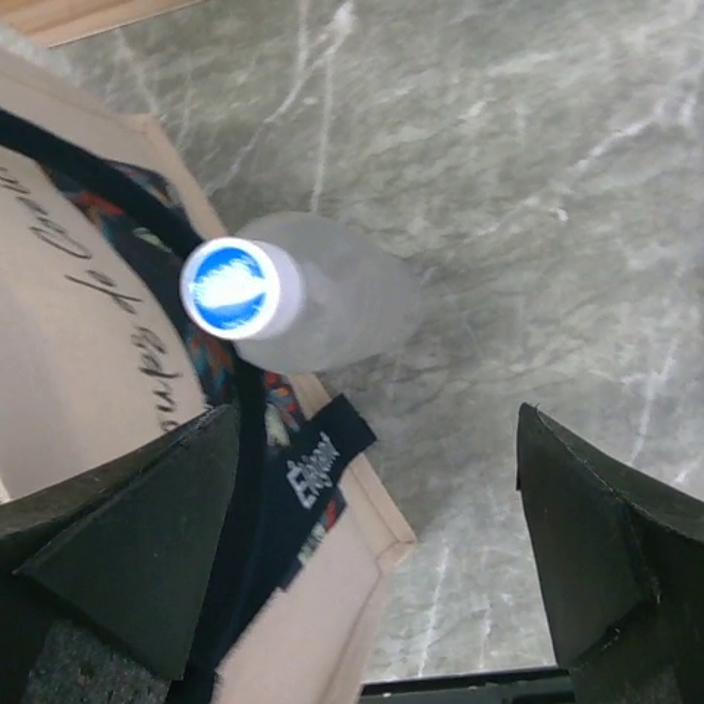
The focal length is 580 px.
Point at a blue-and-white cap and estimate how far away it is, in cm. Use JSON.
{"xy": [241, 285], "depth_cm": 16.7}
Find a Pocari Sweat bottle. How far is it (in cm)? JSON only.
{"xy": [305, 297], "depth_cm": 18.7}
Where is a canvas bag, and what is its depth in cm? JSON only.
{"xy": [332, 673], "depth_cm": 24.2}
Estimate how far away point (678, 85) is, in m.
0.333
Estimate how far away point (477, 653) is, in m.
0.376
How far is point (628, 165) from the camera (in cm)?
34.1
